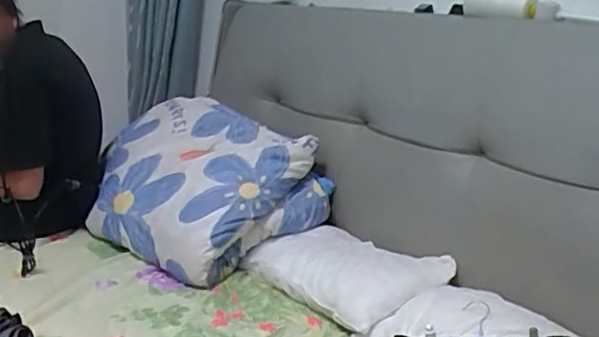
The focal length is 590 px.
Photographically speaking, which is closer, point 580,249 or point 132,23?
point 580,249

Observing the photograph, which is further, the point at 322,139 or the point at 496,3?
the point at 322,139

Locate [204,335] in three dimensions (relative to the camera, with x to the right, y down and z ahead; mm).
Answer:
(-185, 325, 1141)

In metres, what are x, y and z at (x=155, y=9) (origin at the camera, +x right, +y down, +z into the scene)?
(-0.493, -0.543, 2.007)

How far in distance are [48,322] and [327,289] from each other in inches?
21.58

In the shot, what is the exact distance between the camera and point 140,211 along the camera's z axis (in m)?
1.408

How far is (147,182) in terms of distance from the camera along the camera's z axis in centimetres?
144.8

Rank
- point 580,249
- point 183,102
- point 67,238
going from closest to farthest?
point 580,249
point 67,238
point 183,102

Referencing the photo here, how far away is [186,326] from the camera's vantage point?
116.9 centimetres

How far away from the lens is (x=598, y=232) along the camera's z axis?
1.114 m

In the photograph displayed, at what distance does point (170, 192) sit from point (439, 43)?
29.48 inches

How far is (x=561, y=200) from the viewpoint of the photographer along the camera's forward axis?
114.8 centimetres

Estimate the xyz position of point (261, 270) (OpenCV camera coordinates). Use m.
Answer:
(-0.090, 0.238, 1.373)

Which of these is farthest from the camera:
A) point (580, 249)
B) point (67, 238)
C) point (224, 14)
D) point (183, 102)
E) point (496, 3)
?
point (224, 14)

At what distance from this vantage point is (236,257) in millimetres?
1374

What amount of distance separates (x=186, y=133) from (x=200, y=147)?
0.119 metres

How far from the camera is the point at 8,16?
1.519 m

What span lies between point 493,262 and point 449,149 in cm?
27.0

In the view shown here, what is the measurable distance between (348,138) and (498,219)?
0.453m

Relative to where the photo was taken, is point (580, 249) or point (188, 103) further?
point (188, 103)

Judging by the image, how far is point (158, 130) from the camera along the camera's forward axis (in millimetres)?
1628

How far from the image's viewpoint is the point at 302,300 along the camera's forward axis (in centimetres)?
127.4

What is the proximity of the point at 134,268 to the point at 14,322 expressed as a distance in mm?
773
